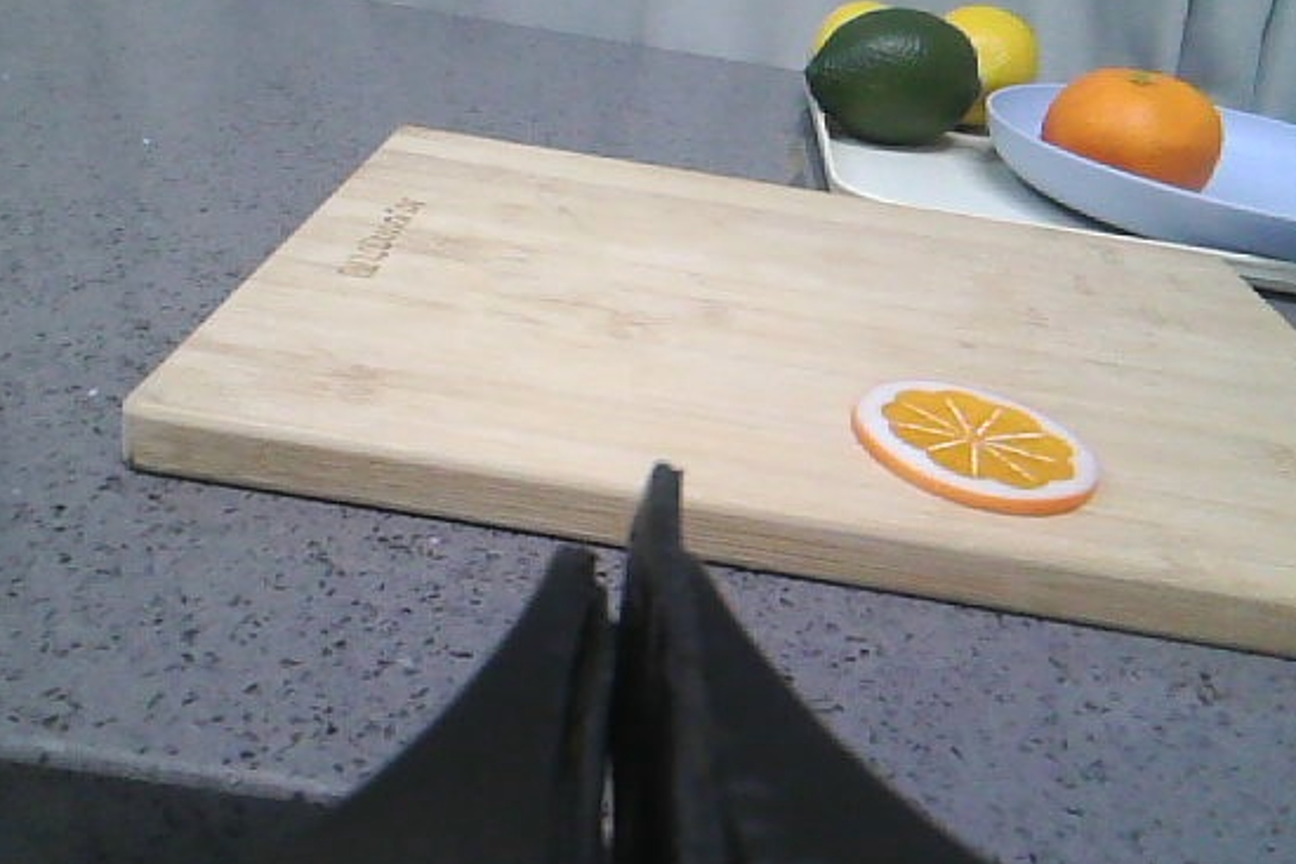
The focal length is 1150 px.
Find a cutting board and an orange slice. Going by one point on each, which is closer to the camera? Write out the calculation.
Cutting board: at (500, 328), depth ≈ 31.3 cm
Orange slice: at (976, 448), depth ≈ 28.1 cm
Comparison: 28.1 < 31.3
Answer: orange slice
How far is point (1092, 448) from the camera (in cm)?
29.8
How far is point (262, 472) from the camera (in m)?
0.26
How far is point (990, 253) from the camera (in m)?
0.43
